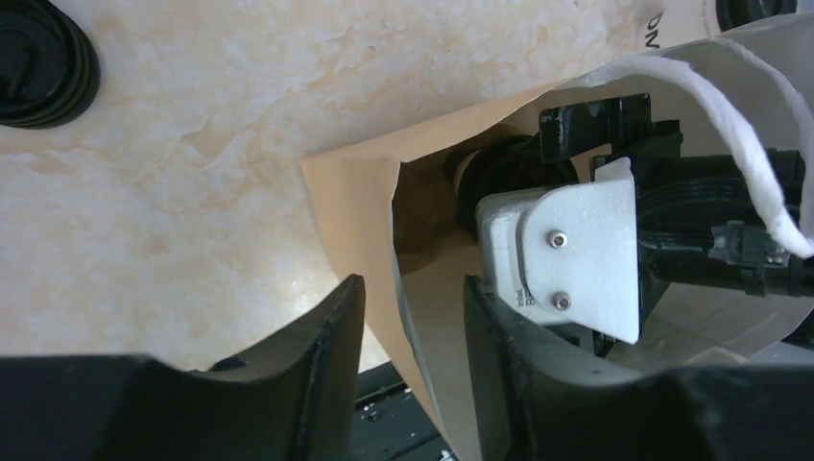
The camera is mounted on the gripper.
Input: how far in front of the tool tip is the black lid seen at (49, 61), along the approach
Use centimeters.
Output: 18 centimeters.
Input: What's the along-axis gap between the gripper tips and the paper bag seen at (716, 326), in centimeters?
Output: 2 centimeters.
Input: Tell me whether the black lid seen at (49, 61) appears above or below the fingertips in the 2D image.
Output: Above.
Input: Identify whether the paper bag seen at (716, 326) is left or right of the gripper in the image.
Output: Right.
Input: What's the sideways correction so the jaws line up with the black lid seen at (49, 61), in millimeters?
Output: Left 246 millimeters.
